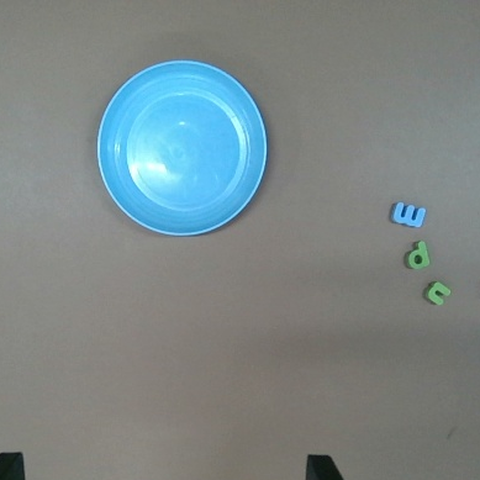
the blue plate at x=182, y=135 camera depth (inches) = 22.7
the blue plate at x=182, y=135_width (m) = 0.198
